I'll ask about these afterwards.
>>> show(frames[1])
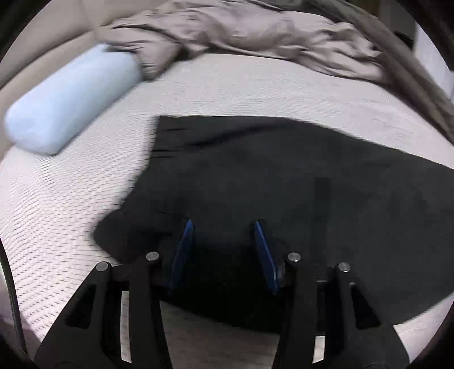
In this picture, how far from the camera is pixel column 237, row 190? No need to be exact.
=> 16 cm
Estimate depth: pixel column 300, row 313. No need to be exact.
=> 5 cm
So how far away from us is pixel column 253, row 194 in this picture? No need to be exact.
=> 16 cm
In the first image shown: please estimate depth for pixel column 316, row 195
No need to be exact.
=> 16 cm
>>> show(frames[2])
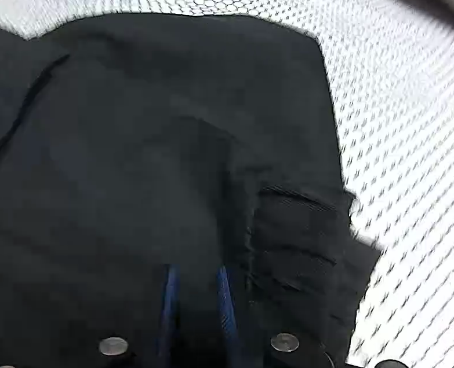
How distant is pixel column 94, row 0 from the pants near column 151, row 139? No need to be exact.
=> 22 cm
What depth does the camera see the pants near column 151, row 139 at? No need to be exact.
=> 17 cm
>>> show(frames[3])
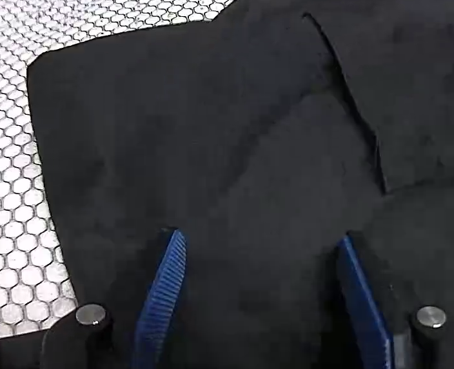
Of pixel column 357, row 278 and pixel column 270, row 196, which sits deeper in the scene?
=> Pixel column 270, row 196
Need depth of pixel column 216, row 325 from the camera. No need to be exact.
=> 11 cm
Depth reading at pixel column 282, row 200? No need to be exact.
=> 13 cm
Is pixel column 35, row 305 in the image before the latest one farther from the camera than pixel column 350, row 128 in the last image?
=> No
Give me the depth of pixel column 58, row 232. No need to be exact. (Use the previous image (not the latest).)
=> 14 cm
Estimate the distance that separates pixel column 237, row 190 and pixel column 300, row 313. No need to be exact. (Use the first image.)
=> 12 cm
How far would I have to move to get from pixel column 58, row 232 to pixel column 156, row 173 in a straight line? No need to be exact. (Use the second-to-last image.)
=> 5 cm
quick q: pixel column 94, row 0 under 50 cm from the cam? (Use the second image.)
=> Yes
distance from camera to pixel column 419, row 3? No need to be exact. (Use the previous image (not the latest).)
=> 37 cm
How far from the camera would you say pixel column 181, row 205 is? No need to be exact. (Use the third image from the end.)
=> 15 cm
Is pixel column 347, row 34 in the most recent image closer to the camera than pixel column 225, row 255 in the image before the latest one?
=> No
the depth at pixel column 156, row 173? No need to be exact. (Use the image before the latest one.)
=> 16 cm
